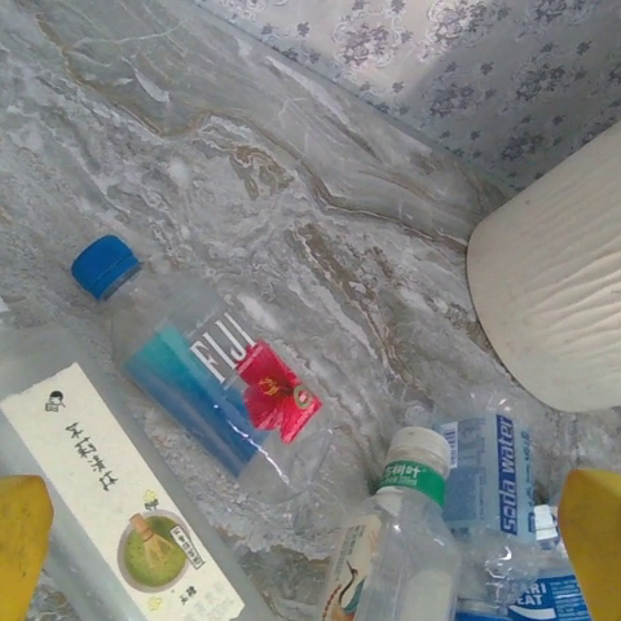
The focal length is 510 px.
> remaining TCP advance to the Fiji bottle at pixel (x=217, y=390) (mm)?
136
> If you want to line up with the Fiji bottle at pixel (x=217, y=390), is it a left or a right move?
left
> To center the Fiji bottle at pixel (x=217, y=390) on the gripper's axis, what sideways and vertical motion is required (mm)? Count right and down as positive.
(-40, 69)
